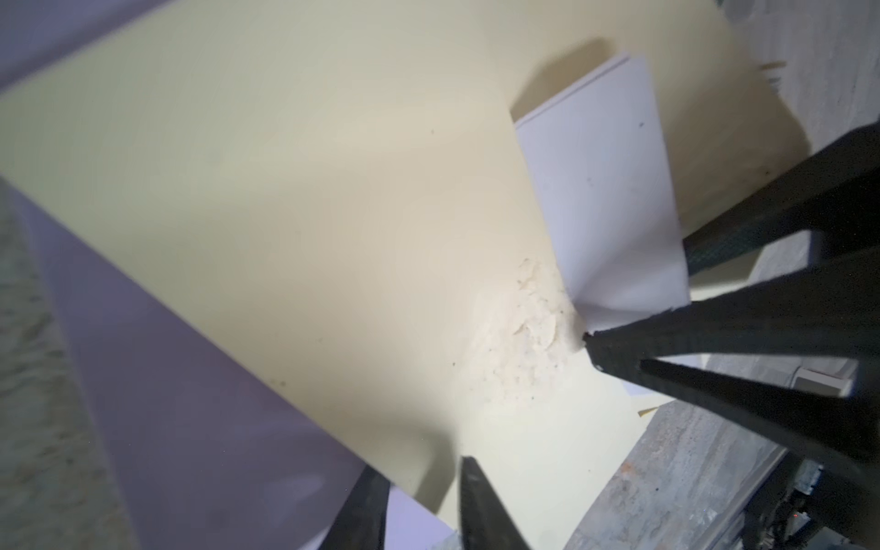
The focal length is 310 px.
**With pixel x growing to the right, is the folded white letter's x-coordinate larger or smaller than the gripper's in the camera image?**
larger

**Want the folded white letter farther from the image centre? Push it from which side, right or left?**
left

